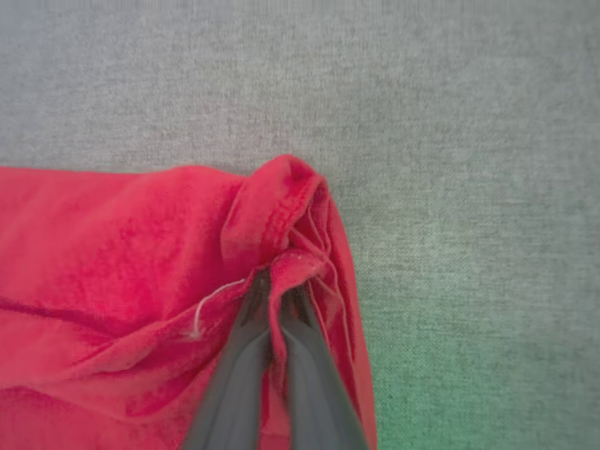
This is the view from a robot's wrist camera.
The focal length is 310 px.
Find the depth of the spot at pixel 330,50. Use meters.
Approximately 0.122 meters.
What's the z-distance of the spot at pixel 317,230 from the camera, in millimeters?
Approximately 96 millimeters.
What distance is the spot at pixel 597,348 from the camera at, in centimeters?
Approximately 10.0 centimeters.
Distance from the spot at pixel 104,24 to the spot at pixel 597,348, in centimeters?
Approximately 22.9 centimeters.
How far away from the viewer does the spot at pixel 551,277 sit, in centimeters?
Approximately 10.3 centimeters.
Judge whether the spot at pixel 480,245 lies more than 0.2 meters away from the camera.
No.
